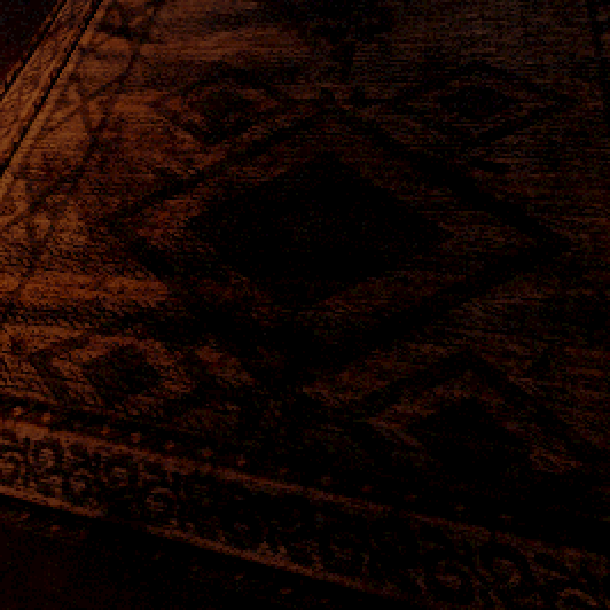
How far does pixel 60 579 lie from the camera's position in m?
1.14

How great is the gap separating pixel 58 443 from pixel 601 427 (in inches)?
32.6

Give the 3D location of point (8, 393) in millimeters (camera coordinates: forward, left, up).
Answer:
(1305, 545, -161)

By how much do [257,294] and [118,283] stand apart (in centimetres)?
29

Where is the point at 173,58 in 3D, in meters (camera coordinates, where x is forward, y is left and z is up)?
(1.86, 0.35, 0.66)

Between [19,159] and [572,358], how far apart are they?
1257mm

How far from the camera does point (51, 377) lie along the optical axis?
4.32 feet

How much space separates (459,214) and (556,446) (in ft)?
1.48

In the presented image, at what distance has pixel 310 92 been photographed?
1.70 m

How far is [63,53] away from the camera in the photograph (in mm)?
1947

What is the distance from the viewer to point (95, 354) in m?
1.34

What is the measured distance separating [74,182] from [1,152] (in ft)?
0.89

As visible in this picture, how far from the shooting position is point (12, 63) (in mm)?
2011

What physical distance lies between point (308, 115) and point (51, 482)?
95 centimetres

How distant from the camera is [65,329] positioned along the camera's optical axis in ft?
4.52

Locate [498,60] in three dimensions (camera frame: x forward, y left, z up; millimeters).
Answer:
(1679, -420, 552)

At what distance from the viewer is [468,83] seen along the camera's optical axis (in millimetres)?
1647

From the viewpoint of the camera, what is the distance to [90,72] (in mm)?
1867
